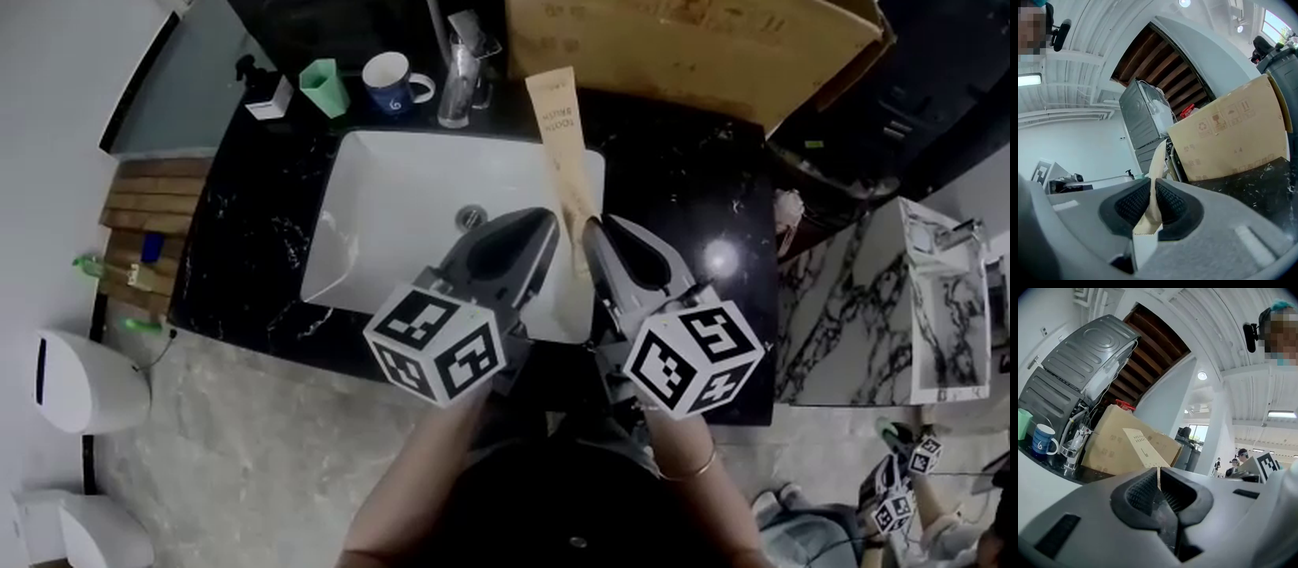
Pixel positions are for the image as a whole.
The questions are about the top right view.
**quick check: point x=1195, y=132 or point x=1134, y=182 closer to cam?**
point x=1134, y=182

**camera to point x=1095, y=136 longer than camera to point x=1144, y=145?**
Yes.

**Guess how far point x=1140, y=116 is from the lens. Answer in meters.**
0.891

